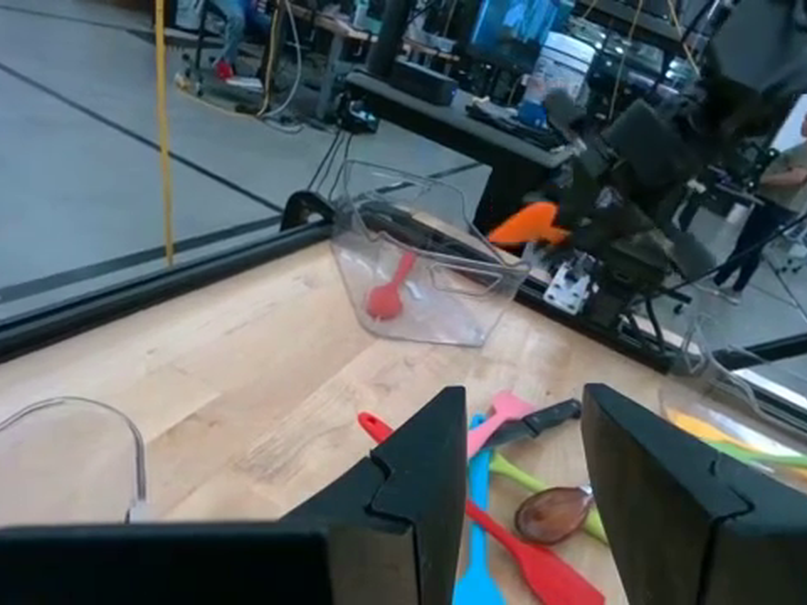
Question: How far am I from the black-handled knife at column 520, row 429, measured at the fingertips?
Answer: 370 millimeters.

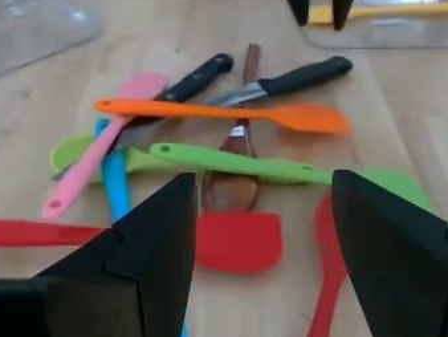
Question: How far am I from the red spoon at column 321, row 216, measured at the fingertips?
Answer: 191 millimeters.

